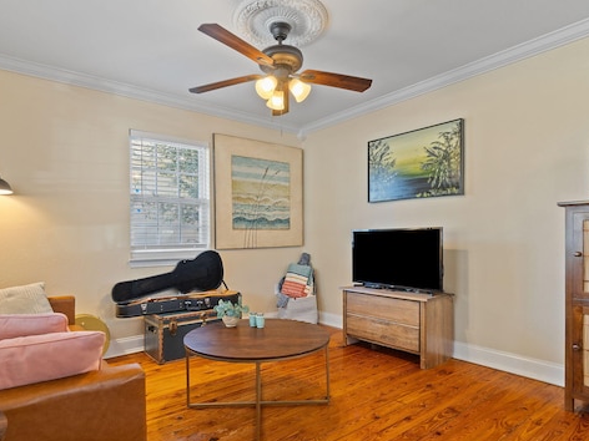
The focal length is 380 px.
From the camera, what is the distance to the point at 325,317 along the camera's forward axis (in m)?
4.64

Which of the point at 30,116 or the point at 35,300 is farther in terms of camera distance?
the point at 30,116

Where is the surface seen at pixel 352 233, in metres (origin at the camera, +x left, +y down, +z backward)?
(-0.58, 0.14, -3.91)

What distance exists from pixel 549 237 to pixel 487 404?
1312 millimetres

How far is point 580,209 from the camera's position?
238cm

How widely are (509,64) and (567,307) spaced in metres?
1.91

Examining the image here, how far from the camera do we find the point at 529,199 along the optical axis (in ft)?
9.93

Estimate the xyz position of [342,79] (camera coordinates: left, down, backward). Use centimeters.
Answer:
(-29, -88, -243)

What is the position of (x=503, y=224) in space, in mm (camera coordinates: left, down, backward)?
(-1678, 41, -3167)

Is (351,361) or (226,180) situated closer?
(351,361)

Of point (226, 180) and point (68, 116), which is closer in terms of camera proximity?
point (68, 116)

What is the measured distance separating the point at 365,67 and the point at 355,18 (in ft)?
2.47

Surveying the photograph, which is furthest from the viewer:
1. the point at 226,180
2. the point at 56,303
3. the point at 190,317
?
the point at 226,180

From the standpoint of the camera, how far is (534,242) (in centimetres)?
299

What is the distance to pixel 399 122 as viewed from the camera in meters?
3.90

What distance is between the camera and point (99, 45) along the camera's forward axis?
283cm

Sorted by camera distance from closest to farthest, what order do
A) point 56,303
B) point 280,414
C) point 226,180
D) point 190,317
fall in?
point 280,414
point 56,303
point 190,317
point 226,180

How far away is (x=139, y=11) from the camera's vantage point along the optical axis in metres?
2.44

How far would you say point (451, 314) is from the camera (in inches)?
134

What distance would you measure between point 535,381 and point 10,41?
4615 millimetres

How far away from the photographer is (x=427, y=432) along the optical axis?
2.13m

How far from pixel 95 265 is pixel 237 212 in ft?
5.15

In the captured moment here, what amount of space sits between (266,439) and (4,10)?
3.06 m
